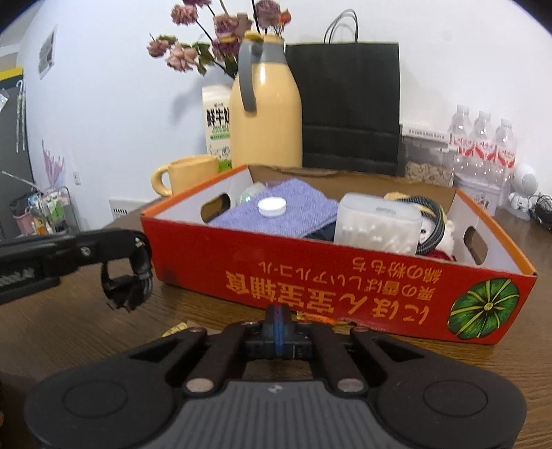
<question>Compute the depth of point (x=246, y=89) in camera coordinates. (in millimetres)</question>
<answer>Around 349 millimetres.</answer>
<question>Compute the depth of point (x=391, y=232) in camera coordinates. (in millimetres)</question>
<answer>Around 163 millimetres.</answer>
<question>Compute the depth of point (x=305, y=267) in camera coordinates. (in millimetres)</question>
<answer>Around 169 millimetres.</answer>
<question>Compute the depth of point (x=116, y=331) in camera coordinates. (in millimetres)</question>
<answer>Around 182 millimetres.</answer>
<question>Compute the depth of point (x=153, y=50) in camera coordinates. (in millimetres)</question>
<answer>Around 455 millimetres.</answer>
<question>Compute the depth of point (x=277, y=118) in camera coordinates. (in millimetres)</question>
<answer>Around 400 millimetres.</answer>
